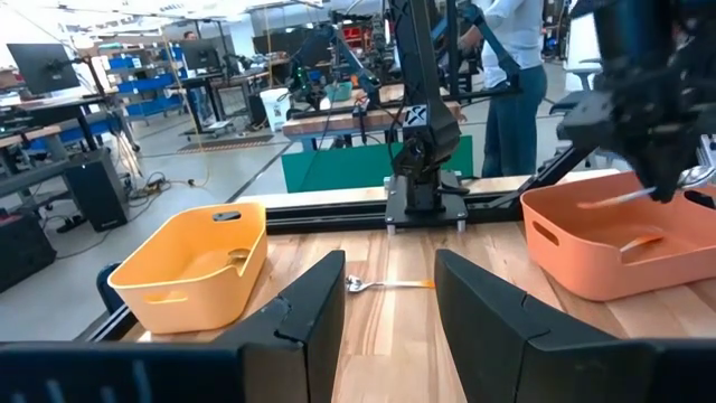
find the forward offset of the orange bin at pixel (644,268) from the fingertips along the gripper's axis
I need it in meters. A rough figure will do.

0.21m

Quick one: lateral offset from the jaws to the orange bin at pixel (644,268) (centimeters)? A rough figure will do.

right by 27cm

